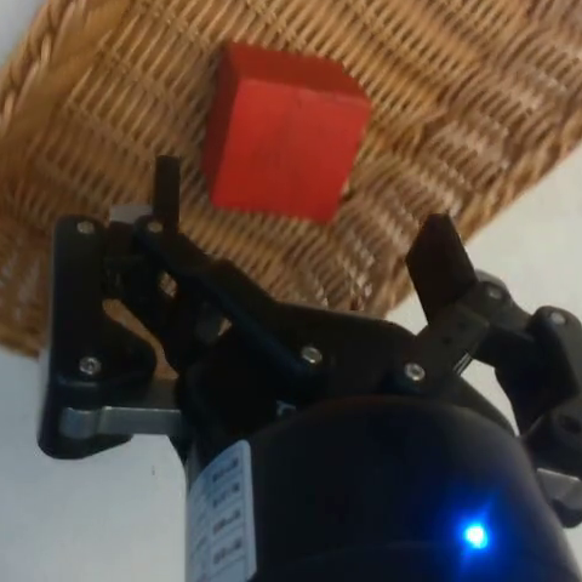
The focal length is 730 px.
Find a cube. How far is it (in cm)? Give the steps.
Pixel: (284, 132)
Endpoints: (270, 214), (301, 55)
Apparent size = √((301 - 270)² + (214 - 55)²) = 162 px
Physical size ≈ 6.5 cm
Depth = focal length · physical size / apparent size = 730 · 6.5 / 162 = 29.3 cm
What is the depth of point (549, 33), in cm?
30.1
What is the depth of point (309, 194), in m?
0.28
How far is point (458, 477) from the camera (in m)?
0.11
